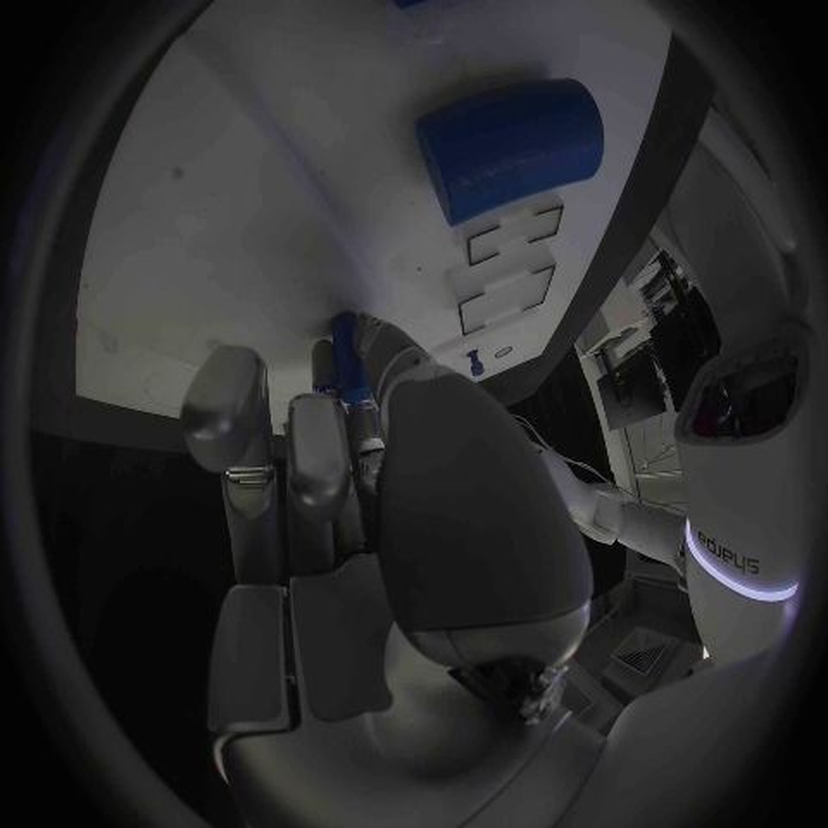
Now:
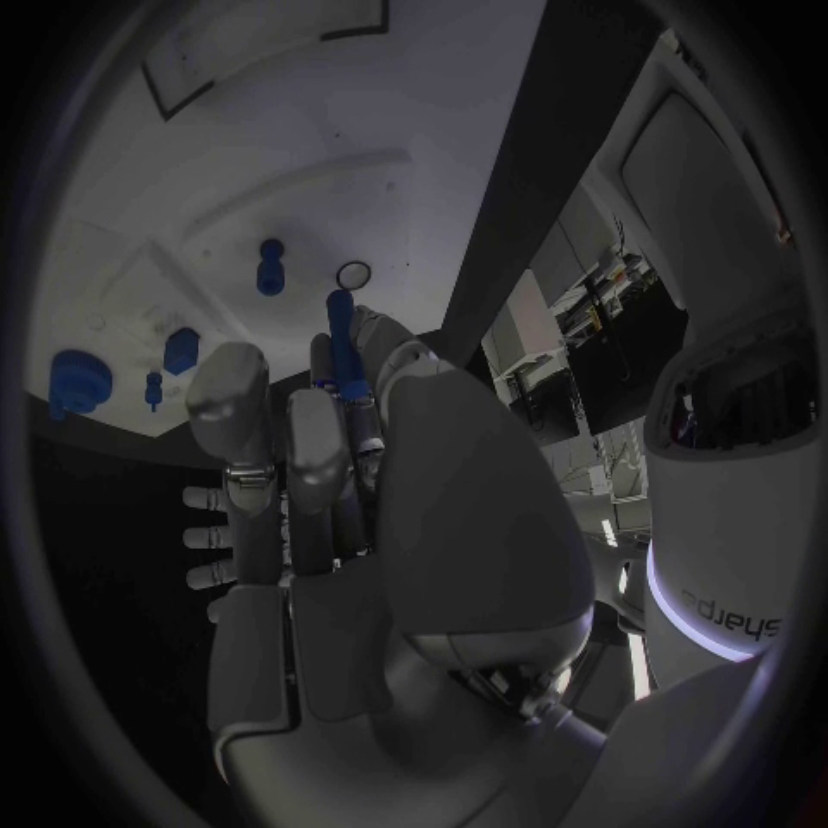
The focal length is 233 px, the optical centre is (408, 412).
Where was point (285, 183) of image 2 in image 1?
[486, 328]
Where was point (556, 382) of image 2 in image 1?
[641, 356]
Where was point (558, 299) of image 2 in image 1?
[635, 277]
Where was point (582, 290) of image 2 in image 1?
[657, 265]
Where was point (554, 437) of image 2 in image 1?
[643, 413]
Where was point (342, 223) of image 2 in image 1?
[505, 334]
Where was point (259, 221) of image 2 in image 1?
[471, 341]
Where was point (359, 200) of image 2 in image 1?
[514, 326]
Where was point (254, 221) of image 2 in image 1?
[469, 342]
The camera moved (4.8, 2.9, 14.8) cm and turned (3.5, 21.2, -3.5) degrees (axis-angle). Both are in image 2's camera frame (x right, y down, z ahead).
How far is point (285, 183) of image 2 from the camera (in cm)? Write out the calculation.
In image 1: (486, 328)
Lens distortion: too large to triangulate
Depth by eye ≈ 7.0 cm
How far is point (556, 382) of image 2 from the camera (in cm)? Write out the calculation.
In image 1: (641, 356)
Lens distortion: too large to triangulate
Depth by eye ≈ 133.3 cm
